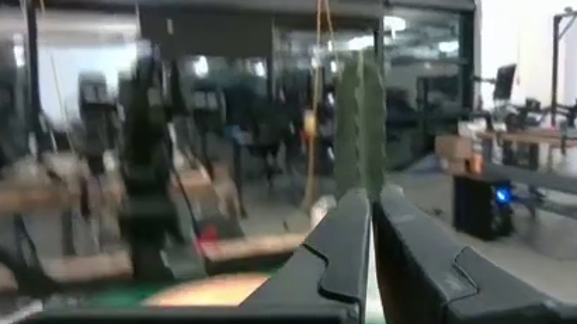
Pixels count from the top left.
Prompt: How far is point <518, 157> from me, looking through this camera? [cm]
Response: Depth: 393.3 cm.

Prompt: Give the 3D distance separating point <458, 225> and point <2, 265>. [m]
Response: ~3.927 m

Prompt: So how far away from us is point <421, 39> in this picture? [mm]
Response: Depth: 5373 mm.

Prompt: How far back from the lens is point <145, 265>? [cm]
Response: Point <145, 265> sits about 76.4 cm away.

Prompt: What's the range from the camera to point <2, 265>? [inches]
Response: It's 28.7 in away.

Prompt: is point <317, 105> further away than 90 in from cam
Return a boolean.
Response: True

